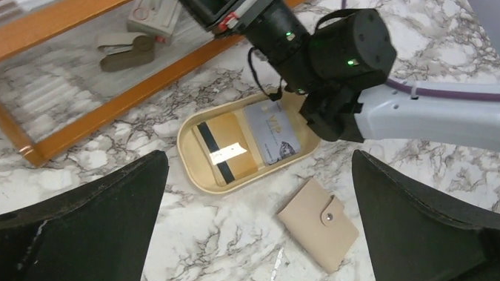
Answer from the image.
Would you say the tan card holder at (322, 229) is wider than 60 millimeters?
Yes.

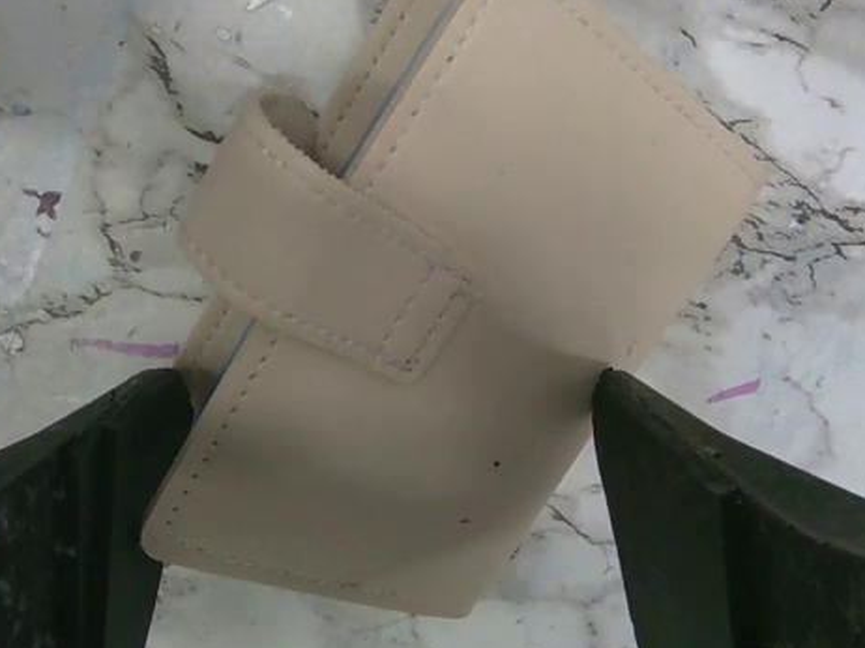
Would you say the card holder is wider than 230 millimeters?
No.

